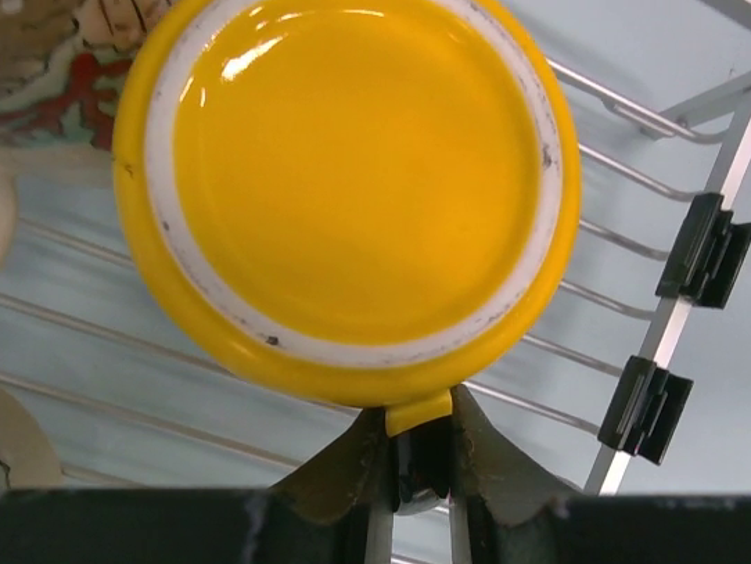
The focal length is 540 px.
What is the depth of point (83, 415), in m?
0.210
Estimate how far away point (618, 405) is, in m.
0.182
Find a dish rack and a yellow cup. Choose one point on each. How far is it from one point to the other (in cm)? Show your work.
Dish rack: at (611, 349), depth ≈ 25.5 cm
Yellow cup: at (348, 176), depth ≈ 9.7 cm
Gap across the image ≈ 10.7 cm
Depth gap = 25.5 - 9.7 = 15.8 cm
Straight-line distance = √(gap across the image² + depth gap²) = √(10.7² + 15.8²) = 19.1 cm
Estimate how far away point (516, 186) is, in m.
0.100
